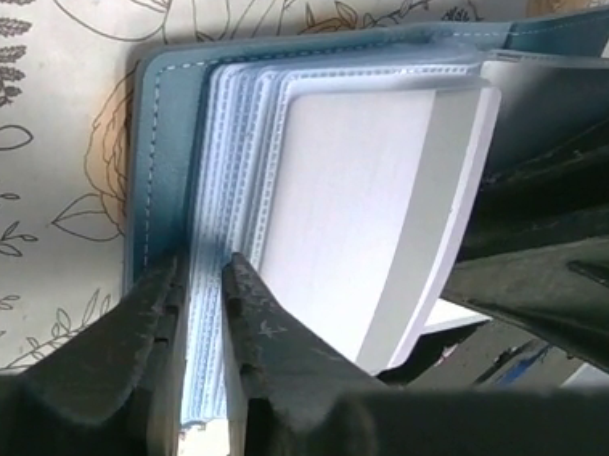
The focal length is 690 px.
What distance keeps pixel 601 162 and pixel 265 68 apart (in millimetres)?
104

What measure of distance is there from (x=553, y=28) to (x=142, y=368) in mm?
156

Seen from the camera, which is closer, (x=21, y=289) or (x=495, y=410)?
(x=495, y=410)

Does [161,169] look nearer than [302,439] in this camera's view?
No

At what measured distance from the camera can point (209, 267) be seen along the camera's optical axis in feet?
0.486

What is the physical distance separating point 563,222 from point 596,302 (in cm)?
2.6

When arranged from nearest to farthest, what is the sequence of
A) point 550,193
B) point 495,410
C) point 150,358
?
point 495,410
point 150,358
point 550,193

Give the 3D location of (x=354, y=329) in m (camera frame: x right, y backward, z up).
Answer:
(0.012, -0.188, -0.027)

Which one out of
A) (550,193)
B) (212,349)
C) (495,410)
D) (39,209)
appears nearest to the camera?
(495,410)

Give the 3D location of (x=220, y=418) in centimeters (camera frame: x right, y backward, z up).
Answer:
(-2.3, -18.4, -5.0)

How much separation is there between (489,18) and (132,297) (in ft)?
0.449

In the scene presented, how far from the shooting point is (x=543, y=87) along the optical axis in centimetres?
18.4

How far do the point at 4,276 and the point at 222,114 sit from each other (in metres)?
0.051

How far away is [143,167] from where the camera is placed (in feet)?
0.425

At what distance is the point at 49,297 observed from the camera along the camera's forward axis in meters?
0.133

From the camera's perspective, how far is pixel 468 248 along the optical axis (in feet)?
0.614

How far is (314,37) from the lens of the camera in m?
0.143

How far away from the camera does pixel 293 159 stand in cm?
14.6

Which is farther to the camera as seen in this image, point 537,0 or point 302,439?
point 537,0

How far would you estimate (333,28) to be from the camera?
0.506ft

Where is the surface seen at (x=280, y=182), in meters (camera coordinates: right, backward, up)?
(-0.006, -0.147, 0.010)

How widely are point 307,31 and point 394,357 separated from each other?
8.9cm

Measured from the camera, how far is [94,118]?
12.0 cm
